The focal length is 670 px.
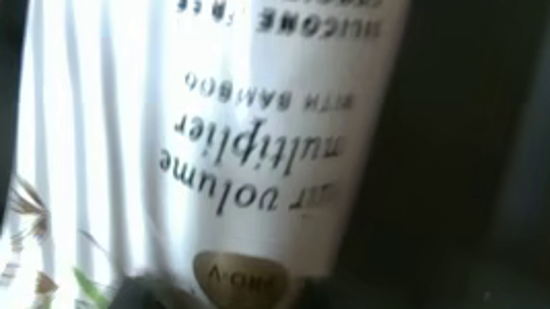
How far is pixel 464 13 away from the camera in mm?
98

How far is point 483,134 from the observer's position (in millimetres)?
101

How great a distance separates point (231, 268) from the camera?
83mm

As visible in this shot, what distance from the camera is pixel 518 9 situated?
9.5 cm

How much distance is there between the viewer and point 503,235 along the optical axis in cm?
10.4

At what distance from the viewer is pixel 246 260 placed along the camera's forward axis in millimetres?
83
